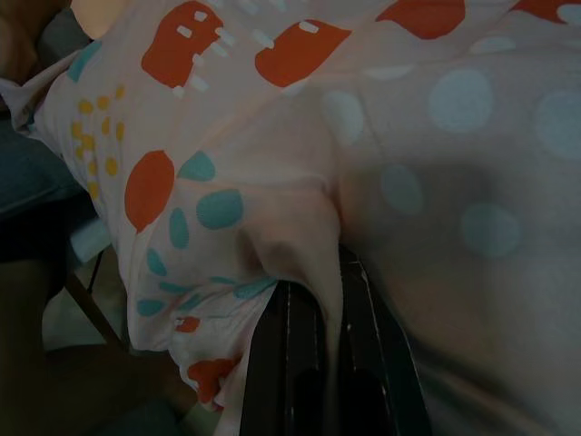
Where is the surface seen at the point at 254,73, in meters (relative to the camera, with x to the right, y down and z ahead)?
(-0.013, -0.045, 0.115)

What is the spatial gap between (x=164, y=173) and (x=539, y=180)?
3.94 inches

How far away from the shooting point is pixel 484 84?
0.237 ft

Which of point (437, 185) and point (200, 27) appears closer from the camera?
point (437, 185)

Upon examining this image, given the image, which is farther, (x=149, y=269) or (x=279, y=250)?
(x=149, y=269)

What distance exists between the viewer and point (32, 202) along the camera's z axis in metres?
0.467

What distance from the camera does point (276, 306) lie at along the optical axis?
2.95 inches

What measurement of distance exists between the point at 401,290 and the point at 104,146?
0.148m

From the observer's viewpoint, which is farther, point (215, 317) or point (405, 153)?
point (215, 317)

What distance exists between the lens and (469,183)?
7.3 centimetres

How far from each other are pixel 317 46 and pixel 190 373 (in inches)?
4.27

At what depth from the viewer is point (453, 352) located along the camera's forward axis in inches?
3.10

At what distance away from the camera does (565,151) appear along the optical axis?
2.68 inches

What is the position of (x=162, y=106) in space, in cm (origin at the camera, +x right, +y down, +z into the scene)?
(-4.7, -4.0, 13.2)

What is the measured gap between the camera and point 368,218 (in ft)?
0.282

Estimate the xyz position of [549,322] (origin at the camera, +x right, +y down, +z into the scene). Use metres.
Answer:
(0.047, 0.019, 0.068)

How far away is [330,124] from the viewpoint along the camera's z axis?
0.089 m

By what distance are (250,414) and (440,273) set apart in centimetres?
4.8

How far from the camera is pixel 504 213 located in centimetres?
7.1

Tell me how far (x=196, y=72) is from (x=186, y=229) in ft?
0.211

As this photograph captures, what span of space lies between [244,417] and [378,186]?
0.174 ft
